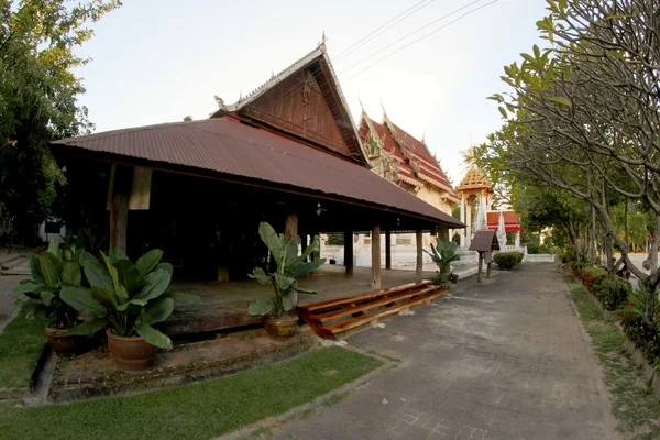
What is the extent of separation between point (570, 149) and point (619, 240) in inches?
77.2

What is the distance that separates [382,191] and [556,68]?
5537mm

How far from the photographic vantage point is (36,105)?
13.5m

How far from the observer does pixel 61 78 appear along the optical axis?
1386cm

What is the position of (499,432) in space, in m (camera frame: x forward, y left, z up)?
(3.48, -1.62, -2.03)

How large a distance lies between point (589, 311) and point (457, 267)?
11.2 m

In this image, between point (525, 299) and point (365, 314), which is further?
point (525, 299)

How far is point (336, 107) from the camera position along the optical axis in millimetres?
13094

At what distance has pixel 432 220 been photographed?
11547 mm

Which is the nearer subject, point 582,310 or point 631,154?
point 631,154

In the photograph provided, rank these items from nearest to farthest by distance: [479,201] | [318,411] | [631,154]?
[318,411] → [631,154] → [479,201]

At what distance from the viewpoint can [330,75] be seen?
1239cm

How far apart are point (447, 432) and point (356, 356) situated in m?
2.25

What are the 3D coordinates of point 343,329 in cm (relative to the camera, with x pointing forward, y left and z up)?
(670, -25, -201)

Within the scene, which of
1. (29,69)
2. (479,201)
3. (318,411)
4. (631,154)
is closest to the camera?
(318,411)

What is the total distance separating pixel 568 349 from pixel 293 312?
4830 millimetres

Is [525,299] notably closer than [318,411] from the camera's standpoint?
No

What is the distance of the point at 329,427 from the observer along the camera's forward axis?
3.55 m

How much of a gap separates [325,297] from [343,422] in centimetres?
444

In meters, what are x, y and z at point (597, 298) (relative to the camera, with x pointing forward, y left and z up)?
(9.70, -7.12, -2.09)

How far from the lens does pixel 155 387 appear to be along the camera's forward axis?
13.6 ft

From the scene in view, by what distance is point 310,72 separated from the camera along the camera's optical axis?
1221cm

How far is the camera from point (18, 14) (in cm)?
985
